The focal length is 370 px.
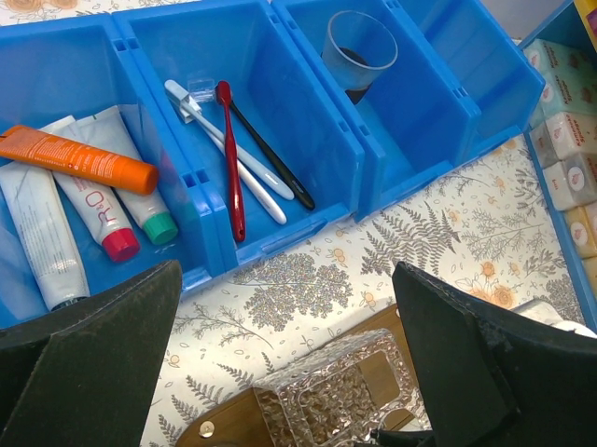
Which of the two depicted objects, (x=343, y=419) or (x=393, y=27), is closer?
(x=343, y=419)

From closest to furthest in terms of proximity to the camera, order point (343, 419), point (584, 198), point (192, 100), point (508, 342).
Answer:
point (508, 342)
point (343, 419)
point (192, 100)
point (584, 198)

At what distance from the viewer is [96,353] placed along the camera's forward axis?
0.09 meters

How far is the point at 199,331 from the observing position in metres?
0.34

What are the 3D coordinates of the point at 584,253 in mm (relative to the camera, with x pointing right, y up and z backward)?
(409, -38, -504)

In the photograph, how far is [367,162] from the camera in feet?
1.14

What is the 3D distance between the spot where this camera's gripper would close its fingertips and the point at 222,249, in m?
0.16

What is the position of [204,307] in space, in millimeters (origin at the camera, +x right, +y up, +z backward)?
(-84, -78, -354)

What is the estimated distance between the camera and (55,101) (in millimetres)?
342

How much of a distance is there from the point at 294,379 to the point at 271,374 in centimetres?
7.0

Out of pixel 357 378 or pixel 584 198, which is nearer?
pixel 357 378

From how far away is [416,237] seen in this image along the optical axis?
45.7 centimetres

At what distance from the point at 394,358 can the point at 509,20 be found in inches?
28.17

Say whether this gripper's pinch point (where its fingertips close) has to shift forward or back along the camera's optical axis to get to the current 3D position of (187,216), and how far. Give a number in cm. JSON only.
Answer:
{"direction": "forward", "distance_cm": 15.0}

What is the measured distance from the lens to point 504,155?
1.841ft

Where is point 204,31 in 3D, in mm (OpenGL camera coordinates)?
(-85, 194, -359)

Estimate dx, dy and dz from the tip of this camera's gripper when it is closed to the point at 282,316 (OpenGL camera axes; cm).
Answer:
(-0.8, -7.3, -22.4)

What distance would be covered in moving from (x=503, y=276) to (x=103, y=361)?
0.51 m

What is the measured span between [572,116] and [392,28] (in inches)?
12.53

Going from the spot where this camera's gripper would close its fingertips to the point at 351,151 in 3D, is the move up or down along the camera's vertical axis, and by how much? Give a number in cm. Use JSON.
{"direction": "up", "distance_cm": 8.7}

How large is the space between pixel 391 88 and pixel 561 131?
0.890ft

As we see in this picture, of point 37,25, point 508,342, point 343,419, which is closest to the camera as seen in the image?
point 508,342

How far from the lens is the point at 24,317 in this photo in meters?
0.24

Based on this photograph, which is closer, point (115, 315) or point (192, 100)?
point (115, 315)

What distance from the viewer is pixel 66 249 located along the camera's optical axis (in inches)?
12.31

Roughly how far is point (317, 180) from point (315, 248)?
76 millimetres

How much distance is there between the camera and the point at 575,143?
0.51 metres
